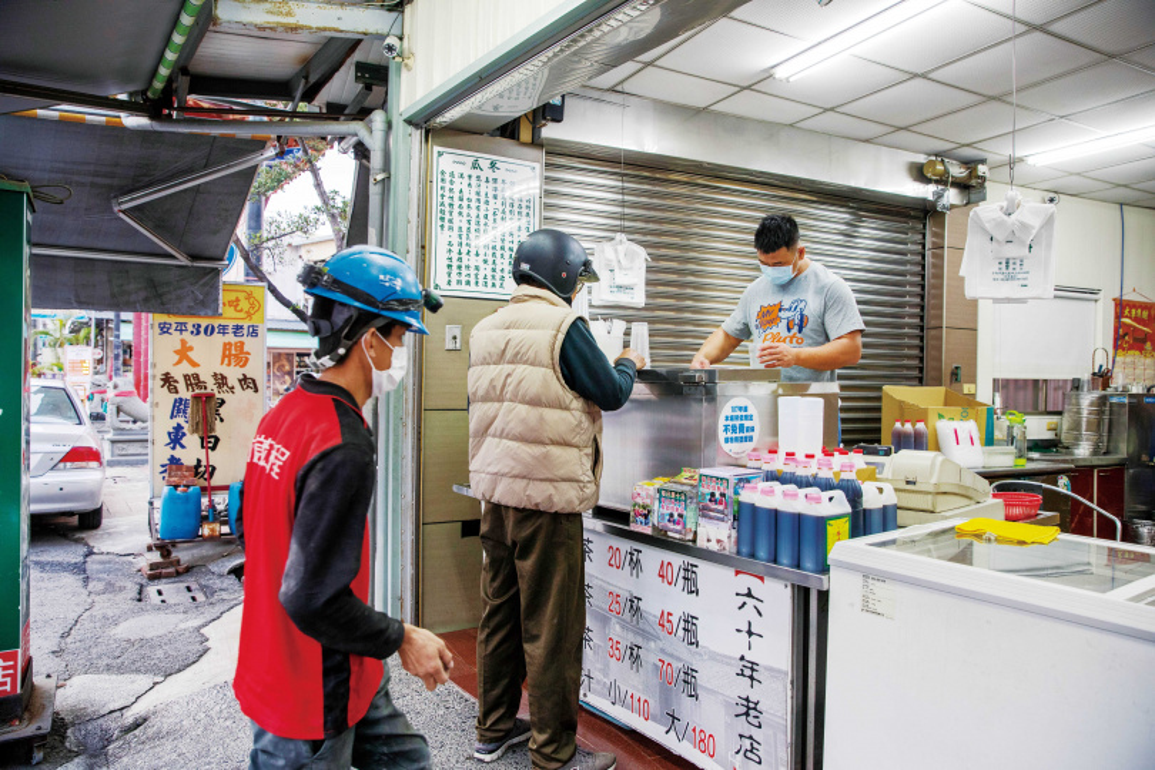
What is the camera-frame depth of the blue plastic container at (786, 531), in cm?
222.7
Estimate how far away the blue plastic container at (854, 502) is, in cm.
230.7
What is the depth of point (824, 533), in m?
2.152
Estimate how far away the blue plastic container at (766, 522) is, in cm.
229.5
